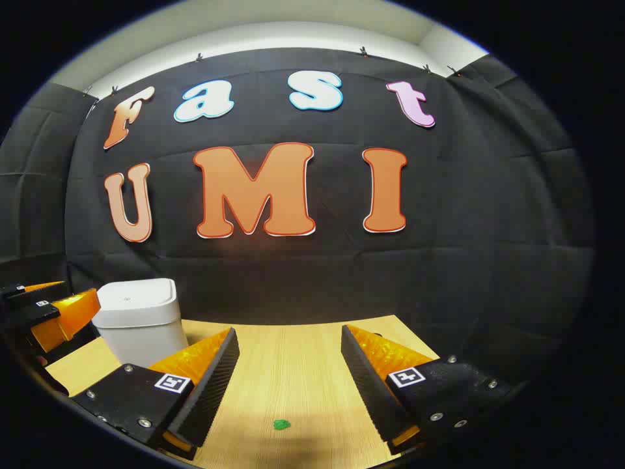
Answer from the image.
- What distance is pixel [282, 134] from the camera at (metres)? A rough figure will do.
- It's about 0.61 m away.
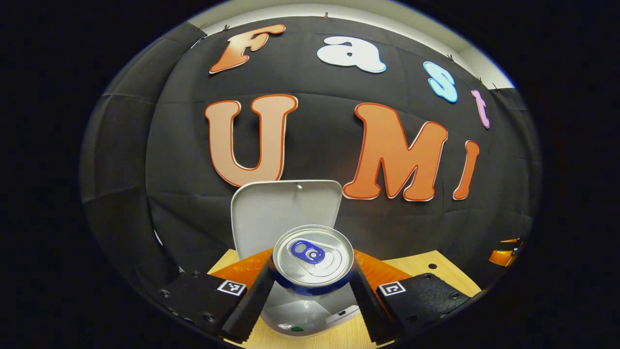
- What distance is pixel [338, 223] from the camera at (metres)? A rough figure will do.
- It's about 0.50 m away.
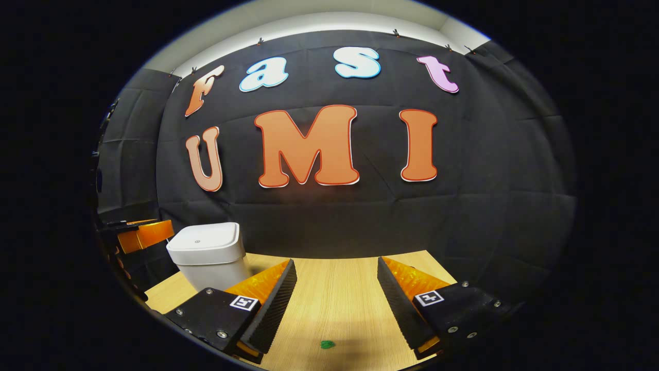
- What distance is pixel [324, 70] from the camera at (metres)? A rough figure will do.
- It's about 0.49 m away.
